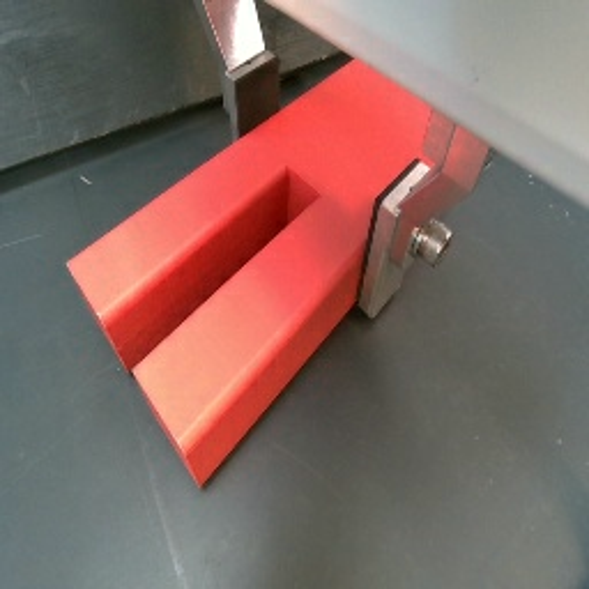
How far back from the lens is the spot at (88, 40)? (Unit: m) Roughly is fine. 0.16 m
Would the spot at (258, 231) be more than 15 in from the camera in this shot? no
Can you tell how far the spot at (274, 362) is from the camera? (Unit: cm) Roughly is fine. 11 cm
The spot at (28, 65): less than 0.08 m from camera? no
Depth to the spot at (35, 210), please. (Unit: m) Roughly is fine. 0.16 m
